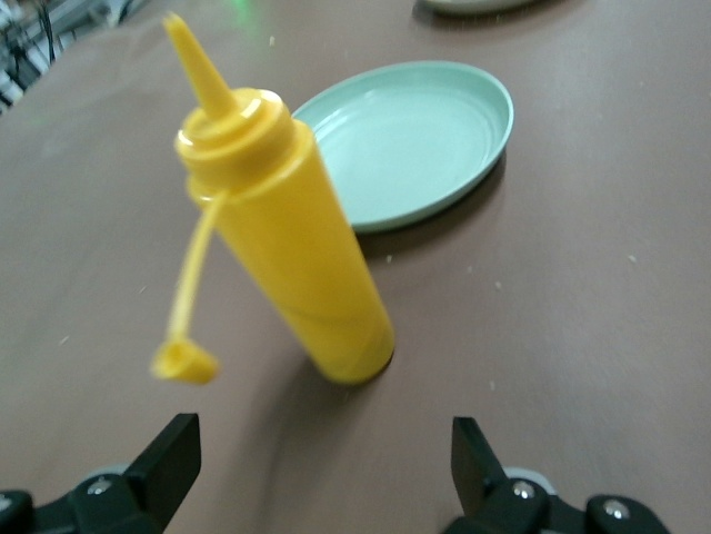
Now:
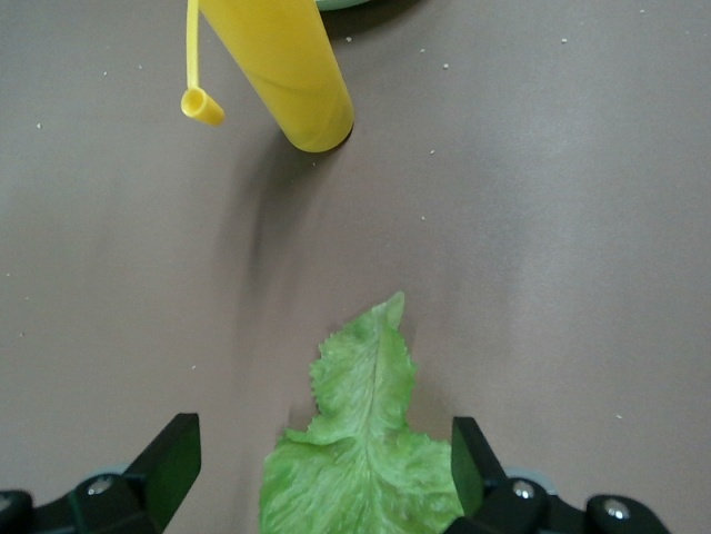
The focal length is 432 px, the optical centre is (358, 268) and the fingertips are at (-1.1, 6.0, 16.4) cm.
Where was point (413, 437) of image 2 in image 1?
out of view
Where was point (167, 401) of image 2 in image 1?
out of view
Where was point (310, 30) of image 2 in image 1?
[344, 259]
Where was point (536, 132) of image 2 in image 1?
[623, 364]
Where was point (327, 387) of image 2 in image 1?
out of view
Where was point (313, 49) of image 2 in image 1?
[347, 278]
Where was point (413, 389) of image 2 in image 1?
out of view
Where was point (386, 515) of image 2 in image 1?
out of view
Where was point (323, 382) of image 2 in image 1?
out of view
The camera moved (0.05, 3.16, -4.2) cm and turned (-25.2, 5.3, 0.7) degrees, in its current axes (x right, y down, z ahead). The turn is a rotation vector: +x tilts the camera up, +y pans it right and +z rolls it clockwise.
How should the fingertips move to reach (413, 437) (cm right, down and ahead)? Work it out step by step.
Match in image 1: out of view, so can't triangulate
Depth by eye: about 20.8 cm
Right of the camera = (x - centre x) * depth / focal length = (413 - 358) * 20.8 / 432 = 2.6 cm
Down from the camera = (y - centre y) * depth / focal length = (437 - 268) * 20.8 / 432 = 8.1 cm
Offset = (right, down, depth) - fingertips = (2.6, 8.1, 20.8) - (-1.1, 6.0, 16.4) = (3.7, 2.1, 4.4) cm
Between the fingers? no
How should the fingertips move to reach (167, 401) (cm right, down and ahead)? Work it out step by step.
Match in image 1: out of view, so can't triangulate
Depth by eye: about 26.3 cm
Right of the camera = (x - centre x) * depth / focal length = (167 - 358) * 26.3 / 432 = -11.6 cm
Down from the camera = (y - centre y) * depth / focal length = (401 - 268) * 26.3 / 432 = 8.1 cm
Offset = (right, down, depth) - fingertips = (-11.6, 8.1, 26.3) - (-1.1, 6.0, 16.4) = (-10.5, 2.1, 9.9) cm
Between the fingers? no
